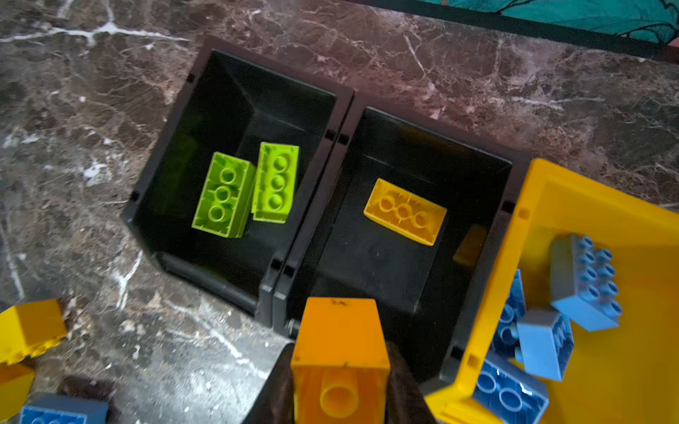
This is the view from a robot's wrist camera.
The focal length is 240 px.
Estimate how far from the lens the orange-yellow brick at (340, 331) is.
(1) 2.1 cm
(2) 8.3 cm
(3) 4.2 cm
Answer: 2
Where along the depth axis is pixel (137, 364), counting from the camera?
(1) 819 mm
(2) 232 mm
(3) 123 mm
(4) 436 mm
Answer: 2
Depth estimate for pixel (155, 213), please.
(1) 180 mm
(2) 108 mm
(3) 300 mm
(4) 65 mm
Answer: 1
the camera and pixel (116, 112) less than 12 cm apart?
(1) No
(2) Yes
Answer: 1
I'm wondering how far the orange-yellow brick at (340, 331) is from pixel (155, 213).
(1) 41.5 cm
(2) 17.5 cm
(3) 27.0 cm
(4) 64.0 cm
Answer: 2
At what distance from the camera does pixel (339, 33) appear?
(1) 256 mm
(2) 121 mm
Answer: 1
